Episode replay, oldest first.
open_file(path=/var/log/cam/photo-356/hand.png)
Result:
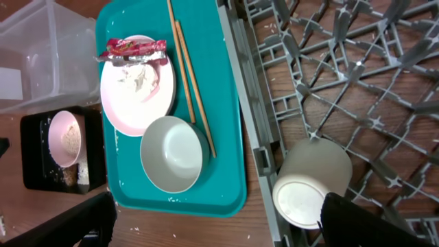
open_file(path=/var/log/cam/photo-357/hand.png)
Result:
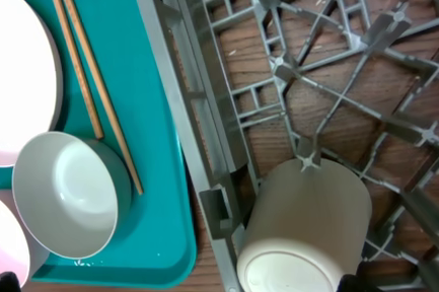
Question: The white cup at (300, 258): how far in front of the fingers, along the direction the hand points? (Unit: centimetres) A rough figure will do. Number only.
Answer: 5

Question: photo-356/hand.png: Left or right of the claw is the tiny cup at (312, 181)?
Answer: right

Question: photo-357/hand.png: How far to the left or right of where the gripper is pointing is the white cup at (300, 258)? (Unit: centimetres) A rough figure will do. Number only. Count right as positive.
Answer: 6

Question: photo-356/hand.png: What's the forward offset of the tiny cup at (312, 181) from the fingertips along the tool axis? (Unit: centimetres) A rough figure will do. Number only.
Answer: 8

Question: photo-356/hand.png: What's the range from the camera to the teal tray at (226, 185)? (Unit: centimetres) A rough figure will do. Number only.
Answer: 35

